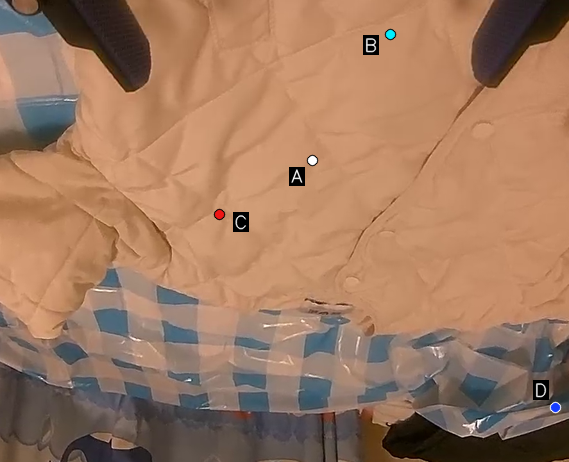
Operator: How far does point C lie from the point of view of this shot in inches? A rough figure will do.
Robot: roughly 12 in
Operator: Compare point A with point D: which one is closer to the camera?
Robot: point A
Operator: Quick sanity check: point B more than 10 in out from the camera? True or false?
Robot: false
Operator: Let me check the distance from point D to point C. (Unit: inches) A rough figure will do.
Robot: roughly 25 in
